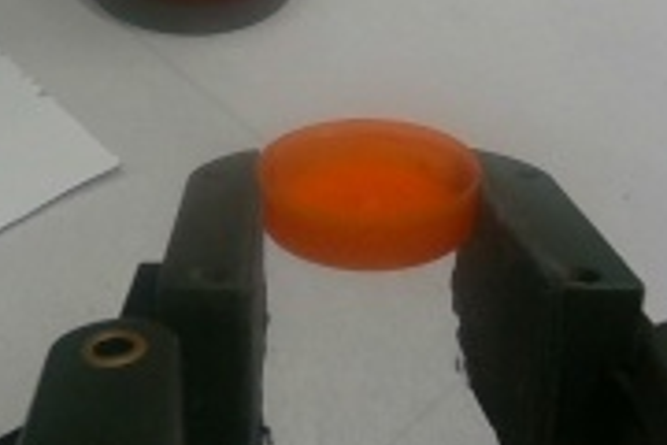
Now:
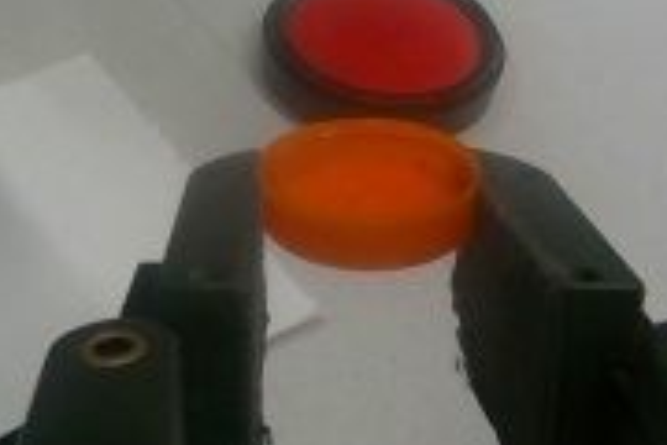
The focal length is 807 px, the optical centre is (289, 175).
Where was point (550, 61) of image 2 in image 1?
out of view
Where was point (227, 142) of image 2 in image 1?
[50, 43]
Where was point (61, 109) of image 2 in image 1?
out of view
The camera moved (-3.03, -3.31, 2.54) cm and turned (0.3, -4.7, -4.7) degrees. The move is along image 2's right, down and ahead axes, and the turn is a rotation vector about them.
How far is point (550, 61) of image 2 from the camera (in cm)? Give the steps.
Match in image 1: out of view, so can't triangulate
Estimated depth ≈ 24.3 cm
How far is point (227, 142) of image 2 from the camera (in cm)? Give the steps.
Match in image 1: (50, 43)
Lens distortion: small
Without the rotation = (50, 43) rotated by (-0.3, 4.7, 4.7) degrees = (132, 34)
Shift in y = 34 − 142 = -108 px
Pixels from centre = 34 − 175 = -141 px
Depth = (focal length × move down − pixels from centre × move ahead) ÷ shift = (807 × (-3.31) − (-141) × 2.54) ÷ (-108) = (-2671.17 − (-358.14)) ÷ (-108) = -2313.03 ÷ (-108) = 21.4 cm
